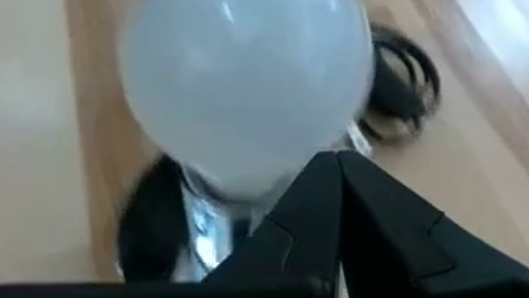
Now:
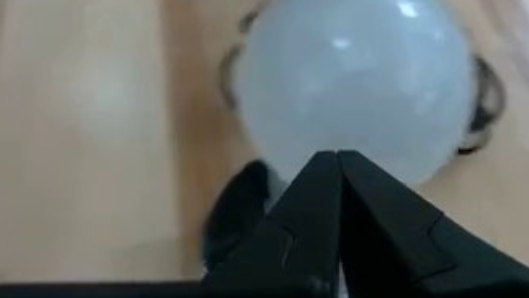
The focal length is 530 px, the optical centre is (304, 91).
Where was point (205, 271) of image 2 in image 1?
[123, 275]
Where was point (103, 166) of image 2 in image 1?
[4, 173]
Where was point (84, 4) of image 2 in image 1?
out of view
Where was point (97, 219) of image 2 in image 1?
out of view
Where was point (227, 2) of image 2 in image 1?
out of view
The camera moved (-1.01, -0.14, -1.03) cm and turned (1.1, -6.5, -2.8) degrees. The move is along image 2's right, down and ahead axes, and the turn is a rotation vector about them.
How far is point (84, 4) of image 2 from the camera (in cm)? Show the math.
Same point in image 1: out of view, so can't triangulate
Estimated depth ≈ 31.9 cm
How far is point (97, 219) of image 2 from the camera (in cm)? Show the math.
Same point in image 1: out of view, so can't triangulate
Estimated depth ≈ 23.8 cm
